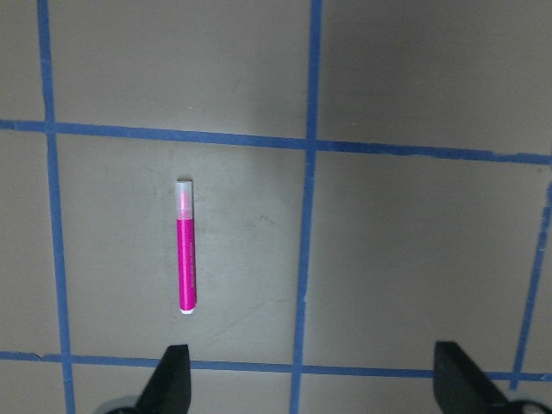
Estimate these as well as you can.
measured depth of pixel (x=533, y=49) (cm) ... 36.8
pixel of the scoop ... not visible
